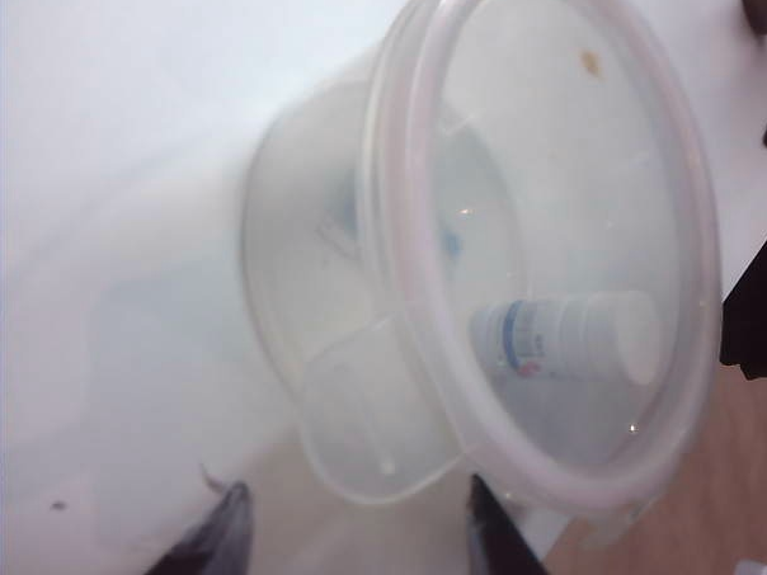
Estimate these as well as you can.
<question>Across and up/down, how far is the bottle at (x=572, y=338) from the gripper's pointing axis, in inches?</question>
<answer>2.4 inches to the right; 1.5 inches down.</answer>
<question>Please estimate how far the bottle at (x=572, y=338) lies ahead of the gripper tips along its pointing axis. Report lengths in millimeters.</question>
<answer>Around 99 millimeters.</answer>
